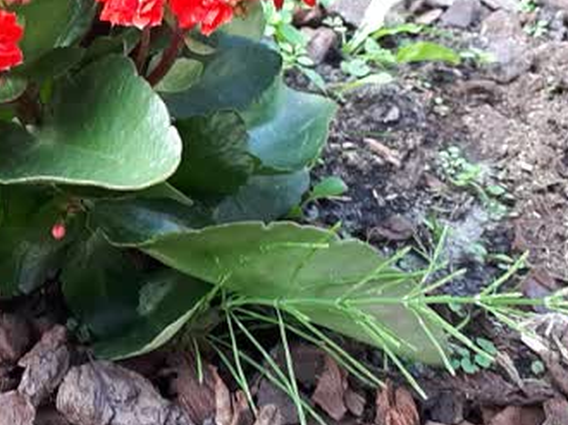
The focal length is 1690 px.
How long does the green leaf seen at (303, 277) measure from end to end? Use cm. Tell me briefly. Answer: The object referred to as the green leaf seen at (303, 277) is roughly 9.7 cm long.
